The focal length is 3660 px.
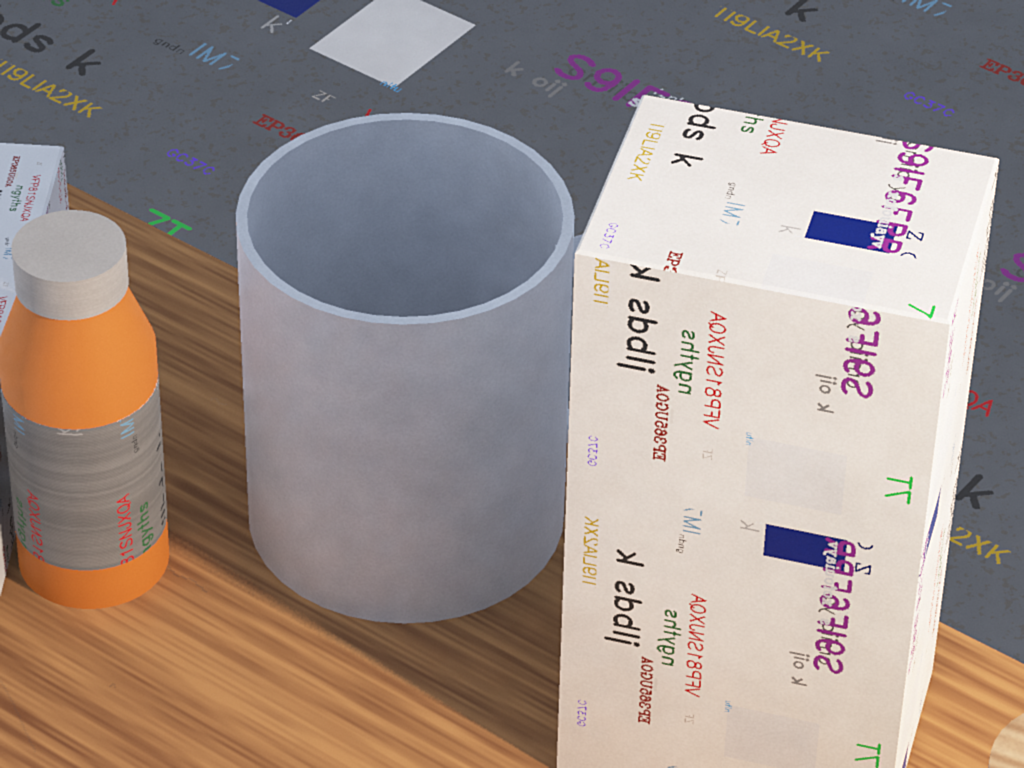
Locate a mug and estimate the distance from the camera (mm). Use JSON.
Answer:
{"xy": [405, 409], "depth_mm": 966}

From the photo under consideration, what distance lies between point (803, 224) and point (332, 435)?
0.168 m

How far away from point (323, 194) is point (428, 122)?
0.119 feet

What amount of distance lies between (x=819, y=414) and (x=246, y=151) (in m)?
1.429

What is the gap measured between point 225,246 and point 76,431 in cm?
123.0

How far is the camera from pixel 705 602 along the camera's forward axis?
36.26 inches

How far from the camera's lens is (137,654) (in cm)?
100.7

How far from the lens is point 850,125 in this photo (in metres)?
2.302

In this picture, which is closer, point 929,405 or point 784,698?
point 929,405

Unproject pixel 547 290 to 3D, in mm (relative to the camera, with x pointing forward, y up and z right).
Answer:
(966, 25, 9)

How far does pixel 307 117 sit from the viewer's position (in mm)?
2299

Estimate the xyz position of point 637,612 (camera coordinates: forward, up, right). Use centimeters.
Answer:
(93.0, -5.8, 3.2)

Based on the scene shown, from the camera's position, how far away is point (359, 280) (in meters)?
1.047

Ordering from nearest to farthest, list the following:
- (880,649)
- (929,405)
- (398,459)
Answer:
(929,405) → (880,649) → (398,459)

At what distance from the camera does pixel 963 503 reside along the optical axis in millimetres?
2041

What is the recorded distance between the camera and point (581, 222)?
7.297 ft

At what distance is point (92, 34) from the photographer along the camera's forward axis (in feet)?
7.749

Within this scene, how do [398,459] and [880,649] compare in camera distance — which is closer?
[880,649]
